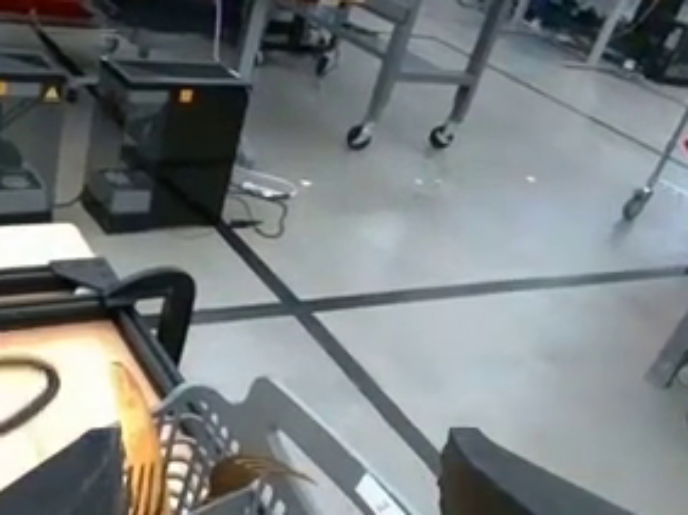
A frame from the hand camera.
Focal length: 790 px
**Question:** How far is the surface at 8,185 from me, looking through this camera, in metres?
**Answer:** 2.227 metres.

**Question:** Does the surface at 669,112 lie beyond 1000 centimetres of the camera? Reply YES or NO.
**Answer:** NO.

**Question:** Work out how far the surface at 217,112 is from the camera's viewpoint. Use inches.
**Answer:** 97.8 inches.

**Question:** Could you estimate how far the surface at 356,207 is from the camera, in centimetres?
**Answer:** 322.0 centimetres.

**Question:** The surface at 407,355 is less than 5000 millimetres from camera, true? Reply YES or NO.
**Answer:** YES.

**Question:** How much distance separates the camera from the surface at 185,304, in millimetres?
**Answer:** 762 millimetres.

